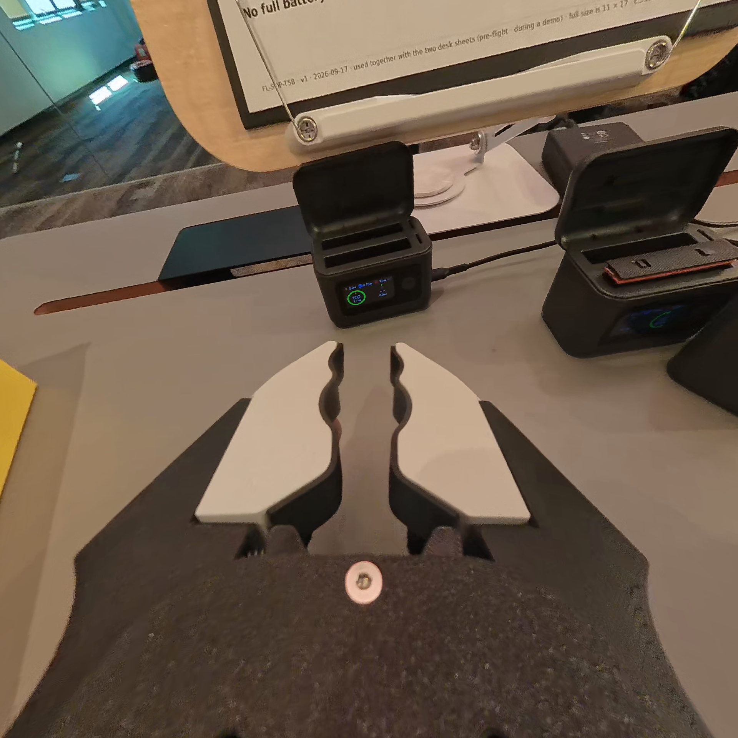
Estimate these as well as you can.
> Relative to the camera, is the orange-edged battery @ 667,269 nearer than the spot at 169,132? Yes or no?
yes
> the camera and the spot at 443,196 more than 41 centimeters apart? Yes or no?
no
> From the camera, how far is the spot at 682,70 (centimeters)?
approximately 18.3 centimeters
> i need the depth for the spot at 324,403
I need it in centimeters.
approximately 9.4 centimeters
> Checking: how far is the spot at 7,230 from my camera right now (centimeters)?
approximately 214.9 centimeters
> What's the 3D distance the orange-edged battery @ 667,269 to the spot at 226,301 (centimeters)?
approximately 28.8 centimeters
